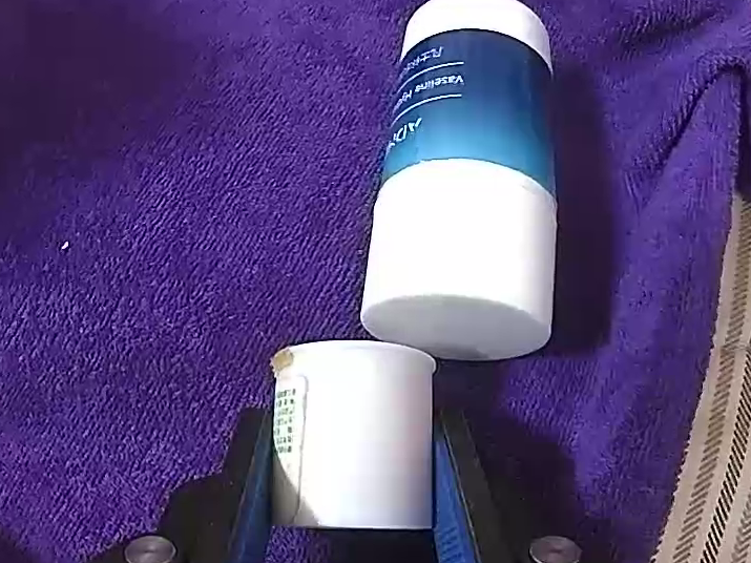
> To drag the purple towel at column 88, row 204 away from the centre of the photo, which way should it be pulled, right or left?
Left
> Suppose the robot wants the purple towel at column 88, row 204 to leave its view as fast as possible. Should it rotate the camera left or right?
Right
